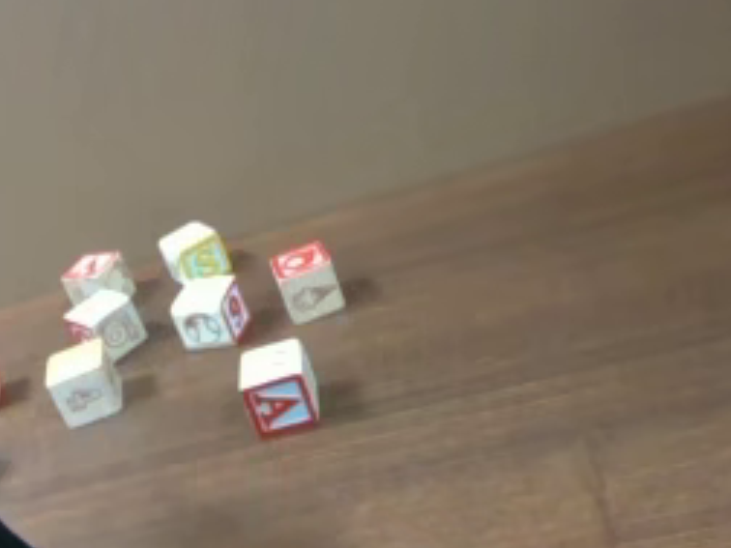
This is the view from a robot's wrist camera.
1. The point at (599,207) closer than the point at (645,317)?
No
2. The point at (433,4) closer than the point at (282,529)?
No
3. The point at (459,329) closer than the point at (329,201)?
Yes
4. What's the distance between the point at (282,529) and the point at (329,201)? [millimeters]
Around 298 millimetres
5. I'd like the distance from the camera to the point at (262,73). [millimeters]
Around 591 millimetres
